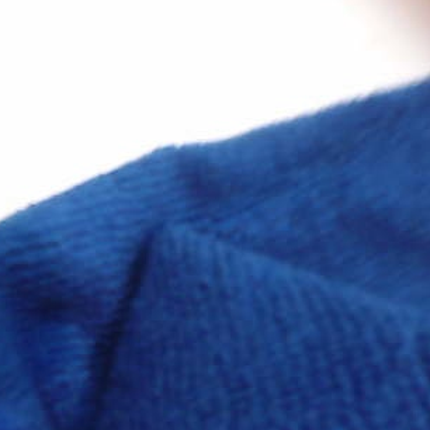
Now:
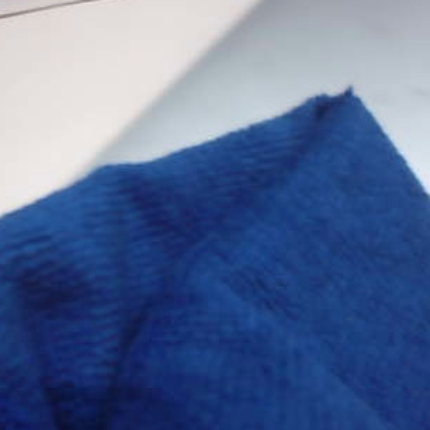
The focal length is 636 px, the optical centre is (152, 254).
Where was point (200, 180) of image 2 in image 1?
moved
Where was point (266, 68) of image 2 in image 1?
out of view
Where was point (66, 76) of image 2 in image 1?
out of view
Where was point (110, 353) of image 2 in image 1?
moved
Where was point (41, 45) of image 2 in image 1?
out of view
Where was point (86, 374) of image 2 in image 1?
moved
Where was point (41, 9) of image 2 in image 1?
out of view
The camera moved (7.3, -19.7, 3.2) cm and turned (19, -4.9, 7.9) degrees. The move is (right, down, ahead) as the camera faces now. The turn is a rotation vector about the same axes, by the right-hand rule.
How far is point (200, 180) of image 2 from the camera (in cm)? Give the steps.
In image 1: it moved, so can't triangulate
Estimated depth: about 13.1 cm
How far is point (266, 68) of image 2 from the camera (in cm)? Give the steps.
In image 1: out of view, so can't triangulate
Estimated depth: about 22.7 cm
